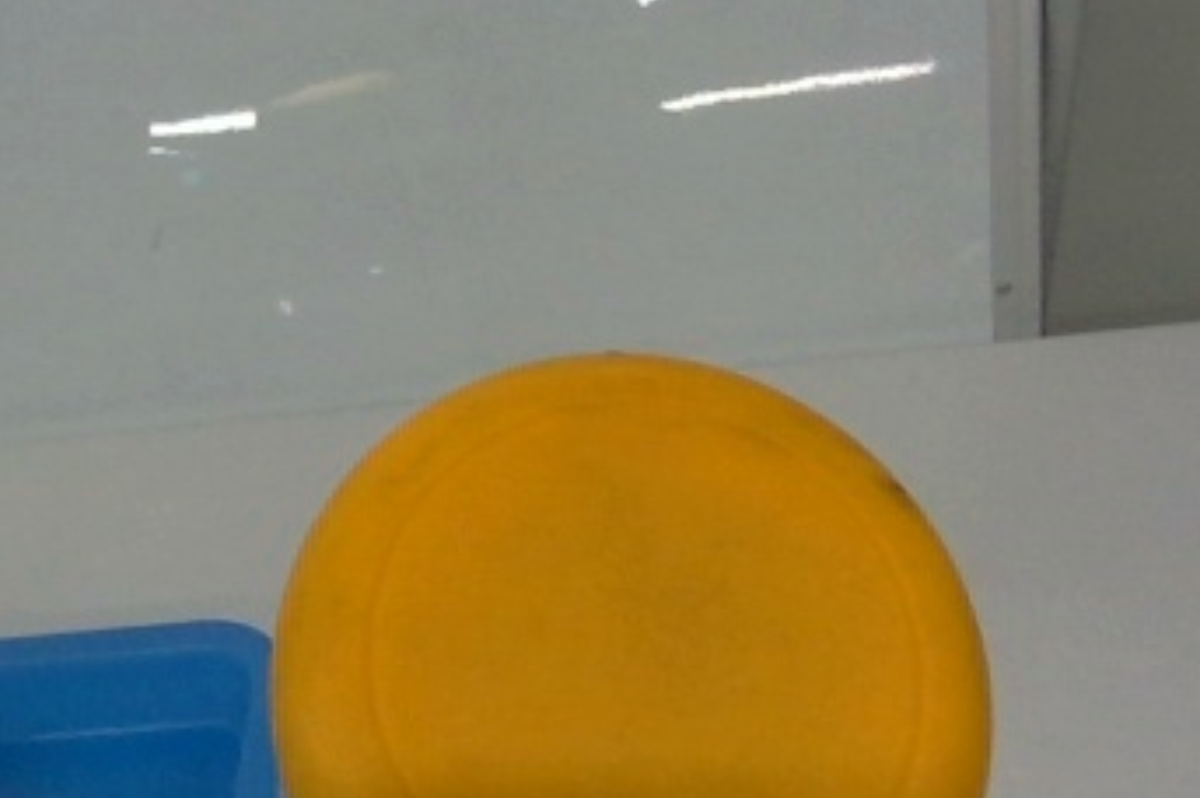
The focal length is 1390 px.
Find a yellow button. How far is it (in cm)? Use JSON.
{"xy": [638, 708], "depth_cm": 6.9}
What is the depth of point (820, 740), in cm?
6.8
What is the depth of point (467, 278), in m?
0.62
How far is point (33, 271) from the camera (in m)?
0.64
